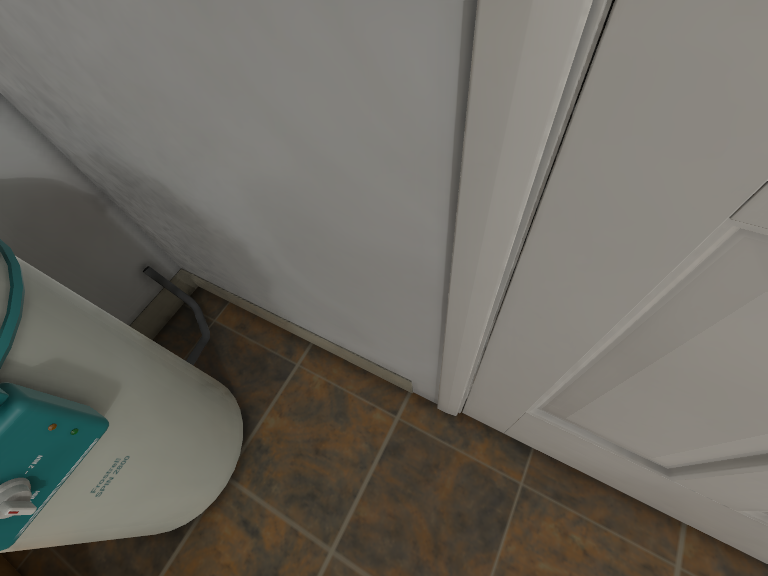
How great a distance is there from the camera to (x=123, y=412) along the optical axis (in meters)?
0.560

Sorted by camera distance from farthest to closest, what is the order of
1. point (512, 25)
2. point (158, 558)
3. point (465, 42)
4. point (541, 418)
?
point (158, 558), point (541, 418), point (465, 42), point (512, 25)

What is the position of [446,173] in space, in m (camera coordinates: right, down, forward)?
(0.050, -0.091, 0.297)

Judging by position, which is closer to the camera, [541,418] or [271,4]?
[271,4]

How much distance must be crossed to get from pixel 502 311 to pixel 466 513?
1.992ft

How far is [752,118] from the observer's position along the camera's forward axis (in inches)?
7.11

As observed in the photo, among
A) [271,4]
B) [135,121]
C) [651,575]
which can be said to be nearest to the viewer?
[271,4]

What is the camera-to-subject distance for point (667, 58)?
7.00 inches

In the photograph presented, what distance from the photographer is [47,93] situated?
0.552 meters

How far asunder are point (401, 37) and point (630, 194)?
0.575 ft

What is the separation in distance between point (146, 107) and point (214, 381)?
67.3 cm

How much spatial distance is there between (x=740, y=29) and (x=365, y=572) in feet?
3.172

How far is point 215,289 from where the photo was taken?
1.112 m

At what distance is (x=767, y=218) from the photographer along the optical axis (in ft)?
0.703

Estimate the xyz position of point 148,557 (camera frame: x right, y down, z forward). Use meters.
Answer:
(-0.529, 0.606, 0.841)

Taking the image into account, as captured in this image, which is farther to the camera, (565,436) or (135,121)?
(565,436)

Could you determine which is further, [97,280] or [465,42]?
[97,280]

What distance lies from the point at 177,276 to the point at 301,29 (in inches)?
40.88

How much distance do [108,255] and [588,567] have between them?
1.275 metres

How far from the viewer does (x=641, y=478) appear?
0.676m

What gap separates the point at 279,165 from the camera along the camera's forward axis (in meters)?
0.406

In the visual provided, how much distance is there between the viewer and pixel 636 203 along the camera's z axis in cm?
24.6

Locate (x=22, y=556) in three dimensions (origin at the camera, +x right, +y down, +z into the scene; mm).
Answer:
(-838, 622, 868)
